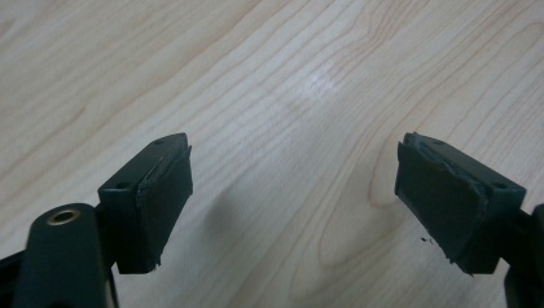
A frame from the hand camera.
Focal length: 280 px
Which is the far one, the surface at x=421, y=242 or the surface at x=143, y=102?
Answer:
surface at x=143, y=102
What's the spatial distance between the surface at x=143, y=102 and the surface at x=522, y=100 in inches? Digits only.
Answer:
7
closer to camera: the surface at x=136, y=64 or the surface at x=522, y=100?
Answer:
surface at x=522, y=100
I need the actual distance from the surface at x=136, y=64 to the surface at x=421, y=242, not the on-screen one. I need it in inches. Digits only.
Answer:
6
Can you tell how far the surface at x=437, y=99 is from the camera in inches? Digits only.
Answer:
5
Say the depth of the surface at x=367, y=133. I need it in inches. Digits only.
Answer:
5
Tell me how far into the scene the surface at x=31, y=212 sits, measured from the camera. I need it in inches. Digits only.
Answer:
5
